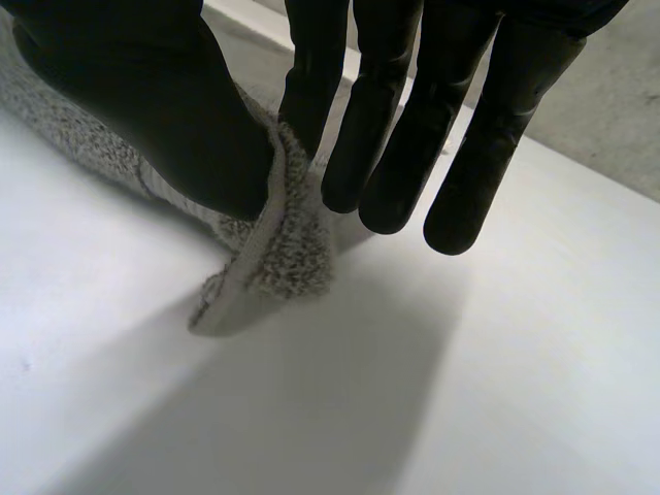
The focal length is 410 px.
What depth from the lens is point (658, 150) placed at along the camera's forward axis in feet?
1.731

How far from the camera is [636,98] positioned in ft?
1.704

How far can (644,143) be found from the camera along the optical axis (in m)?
0.534

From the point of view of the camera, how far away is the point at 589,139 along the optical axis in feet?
1.850

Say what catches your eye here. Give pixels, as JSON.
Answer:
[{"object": "towel", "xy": [279, 249]}]

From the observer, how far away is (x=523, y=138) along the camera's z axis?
22.22 inches

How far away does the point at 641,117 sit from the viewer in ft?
1.716

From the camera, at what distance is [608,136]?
55.0cm

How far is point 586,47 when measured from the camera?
529mm
